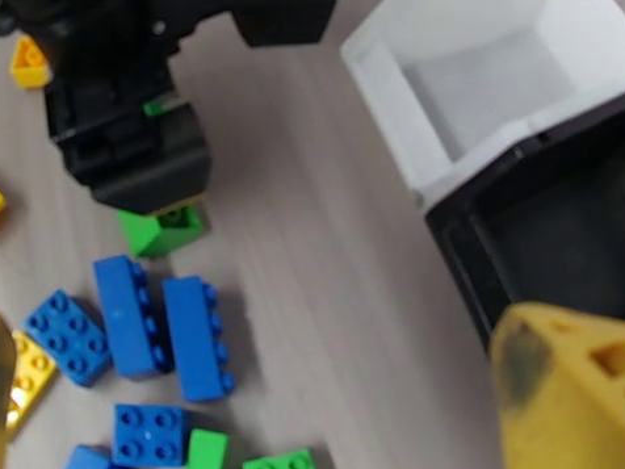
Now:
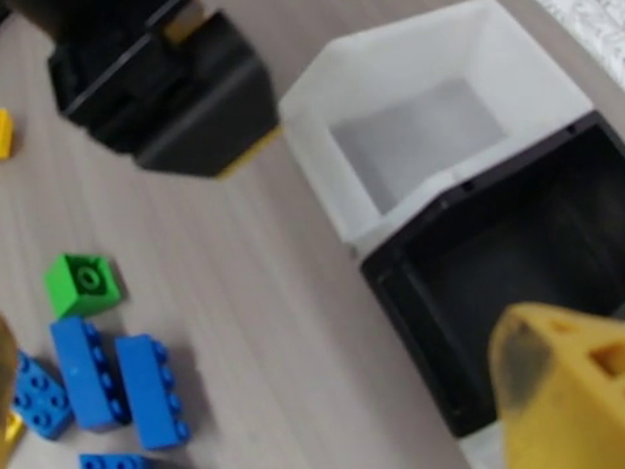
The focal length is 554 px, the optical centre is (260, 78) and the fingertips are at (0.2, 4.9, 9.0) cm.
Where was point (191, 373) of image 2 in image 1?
[240, 321]
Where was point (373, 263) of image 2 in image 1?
[439, 213]
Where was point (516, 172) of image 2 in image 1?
[589, 128]
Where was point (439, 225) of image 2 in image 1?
[510, 176]
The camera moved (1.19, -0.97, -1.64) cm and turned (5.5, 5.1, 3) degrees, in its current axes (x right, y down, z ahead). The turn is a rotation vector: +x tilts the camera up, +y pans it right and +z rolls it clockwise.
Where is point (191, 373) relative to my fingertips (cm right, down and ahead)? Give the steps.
In image 1: (240, 321)
Lens distortion: too large to triangulate
Estimated depth ≈ 27.8 cm
Right of the camera ≈ -3.9 cm
Down from the camera ≈ 16.8 cm
From the fingertips = (right, down, depth) − fingertips = (-3.9, 16.8, 27.8) − (0.2, 4.9, 9.0) = (-4.1, 11.9, 18.8) cm
Is that point where the fingertips would close? no
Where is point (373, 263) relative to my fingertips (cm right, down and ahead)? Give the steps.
In image 1: (439, 213)
Lens distortion: too large to triangulate
Estimated depth ≈ 28.9 cm
Right of the camera ≈ 6.3 cm
Down from the camera ≈ 10.2 cm
From the fingertips = (right, down, depth) − fingertips = (6.3, 10.2, 28.9) − (0.2, 4.9, 9.0) = (6.1, 5.3, 19.9) cm
Is that point where the fingertips would close? no
